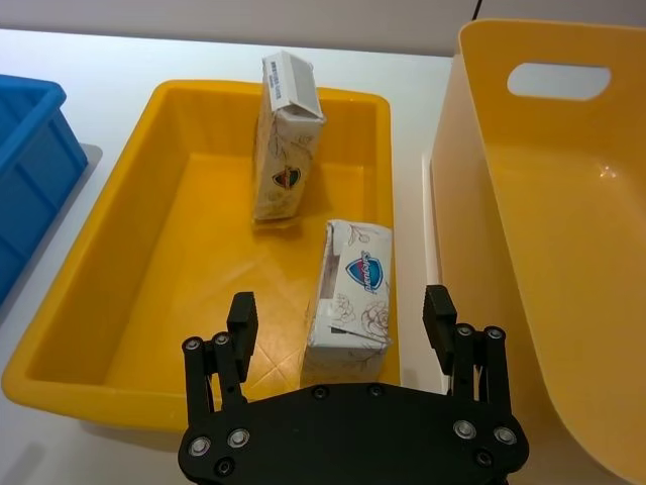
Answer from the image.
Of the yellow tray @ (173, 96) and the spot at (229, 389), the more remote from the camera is the yellow tray @ (173, 96).
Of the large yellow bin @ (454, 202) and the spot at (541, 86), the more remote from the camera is the spot at (541, 86).
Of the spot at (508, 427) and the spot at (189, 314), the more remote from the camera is the spot at (189, 314).
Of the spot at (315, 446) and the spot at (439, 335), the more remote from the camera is the spot at (439, 335).
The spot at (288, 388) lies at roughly 25 centimeters from the camera.
